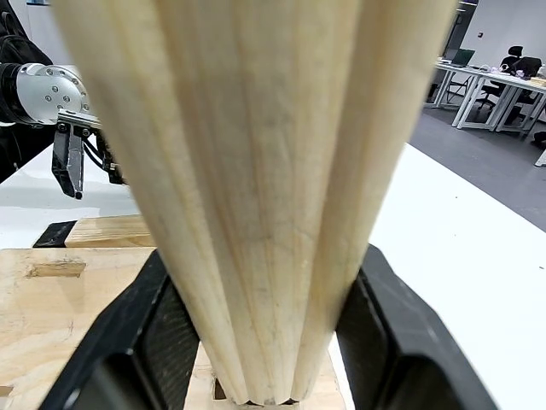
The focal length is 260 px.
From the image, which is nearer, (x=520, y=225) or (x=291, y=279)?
(x=291, y=279)

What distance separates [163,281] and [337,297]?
42 millimetres

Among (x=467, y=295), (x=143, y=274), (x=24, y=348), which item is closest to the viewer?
(x=143, y=274)

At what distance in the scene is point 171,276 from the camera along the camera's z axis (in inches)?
2.53

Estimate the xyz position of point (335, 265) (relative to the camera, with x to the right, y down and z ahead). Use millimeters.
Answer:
(17, 11, 67)

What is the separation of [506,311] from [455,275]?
5.1cm

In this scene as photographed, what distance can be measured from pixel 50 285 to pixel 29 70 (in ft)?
0.815

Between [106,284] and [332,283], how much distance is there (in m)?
0.215

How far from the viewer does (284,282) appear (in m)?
0.068

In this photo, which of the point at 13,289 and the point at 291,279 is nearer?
the point at 291,279

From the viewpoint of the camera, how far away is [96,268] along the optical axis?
22.8cm

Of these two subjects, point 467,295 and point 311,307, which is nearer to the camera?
point 311,307

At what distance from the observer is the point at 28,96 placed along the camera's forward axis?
281mm

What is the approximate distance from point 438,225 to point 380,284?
354mm

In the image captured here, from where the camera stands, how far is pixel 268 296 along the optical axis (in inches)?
2.75

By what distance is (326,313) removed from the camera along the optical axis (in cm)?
6.5

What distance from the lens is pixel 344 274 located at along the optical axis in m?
0.064

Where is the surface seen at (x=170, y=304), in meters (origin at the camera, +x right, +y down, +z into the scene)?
(-0.023, 0.019, 0.061)

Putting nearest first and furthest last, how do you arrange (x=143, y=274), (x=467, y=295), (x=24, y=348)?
(x=143, y=274) → (x=24, y=348) → (x=467, y=295)

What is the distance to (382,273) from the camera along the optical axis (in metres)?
0.062

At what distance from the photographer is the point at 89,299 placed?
0.204 m

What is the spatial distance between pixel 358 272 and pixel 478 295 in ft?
0.931

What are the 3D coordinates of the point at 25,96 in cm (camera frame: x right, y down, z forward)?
(-27.0, -13.8, 28.2)
